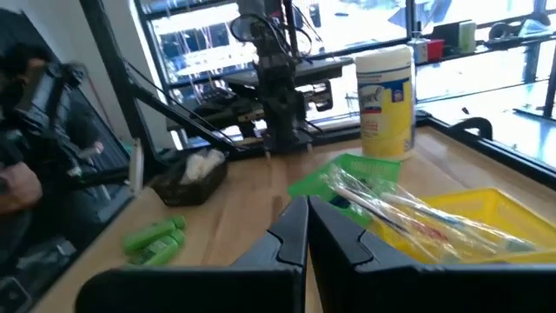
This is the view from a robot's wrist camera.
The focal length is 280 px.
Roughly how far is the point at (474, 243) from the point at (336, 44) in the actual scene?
Best guess: 3.427 meters.
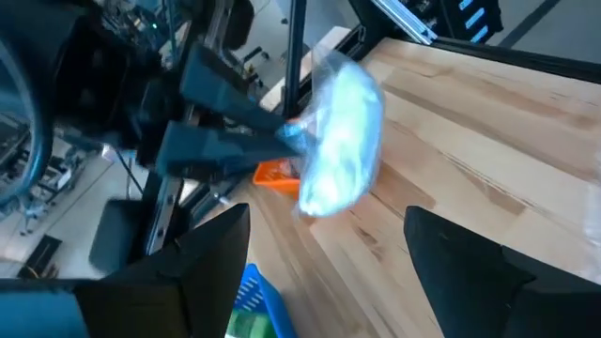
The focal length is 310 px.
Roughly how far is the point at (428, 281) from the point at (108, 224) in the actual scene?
Best guess: 0.163 meters.
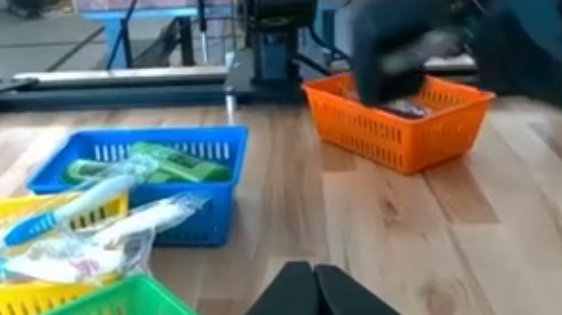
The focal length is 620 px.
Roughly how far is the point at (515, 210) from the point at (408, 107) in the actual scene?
Best guess: 0.143 meters.
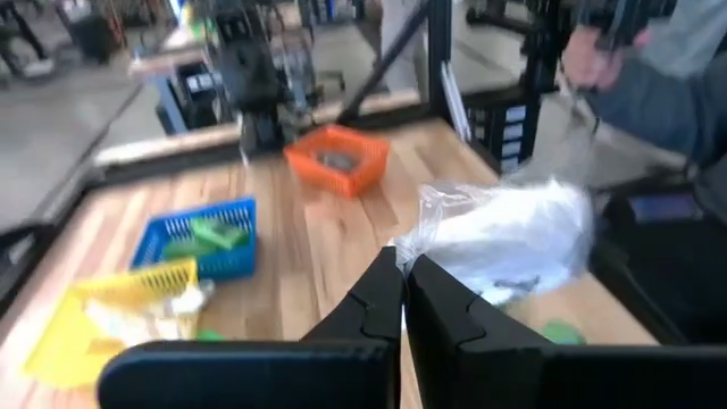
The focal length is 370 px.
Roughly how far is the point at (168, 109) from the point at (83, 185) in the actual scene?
Best guess: 1.042 meters.
